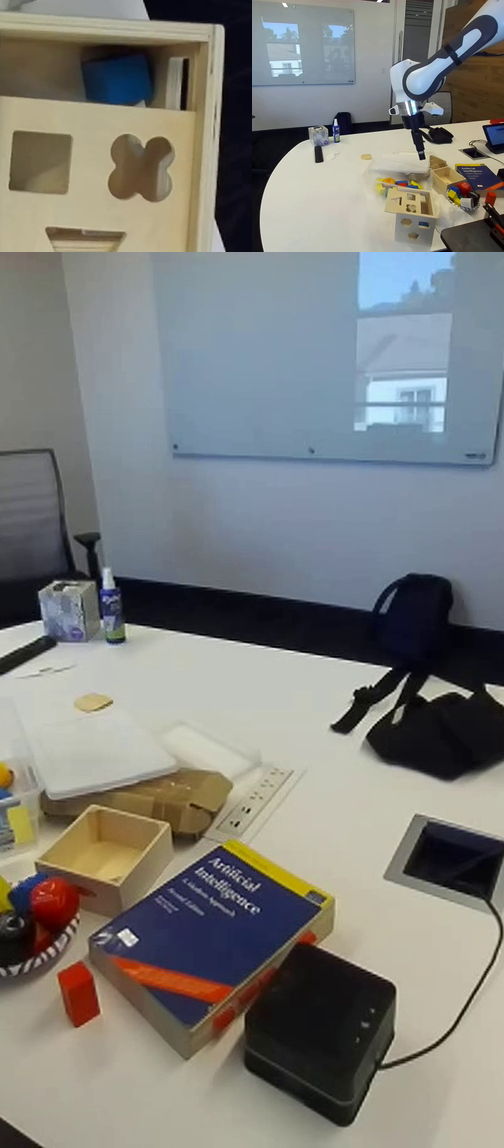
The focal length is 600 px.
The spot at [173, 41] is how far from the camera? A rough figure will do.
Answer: The spot at [173, 41] has a depth from the camera of 370 mm.
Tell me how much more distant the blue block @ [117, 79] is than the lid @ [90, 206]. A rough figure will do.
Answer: With the lid @ [90, 206] set to zero depth, the blue block @ [117, 79] sits at 63 mm.
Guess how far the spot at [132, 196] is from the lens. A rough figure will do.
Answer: Looking through the camera, the spot at [132, 196] is about 364 mm away.
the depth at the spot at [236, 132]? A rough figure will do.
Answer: From where the picture was taken, the spot at [236, 132] is about 1381 mm away.
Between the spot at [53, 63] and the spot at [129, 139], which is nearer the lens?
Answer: Of the spot at [129, 139] and the spot at [53, 63], nearest the camera position is the spot at [129, 139].
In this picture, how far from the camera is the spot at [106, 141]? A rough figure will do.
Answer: From the viewpoint of this photo, the spot at [106, 141] is 353 mm away.
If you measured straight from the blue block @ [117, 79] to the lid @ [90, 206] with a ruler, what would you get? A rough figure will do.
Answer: A straight line from the blue block @ [117, 79] to the lid @ [90, 206] would be 101 mm long.
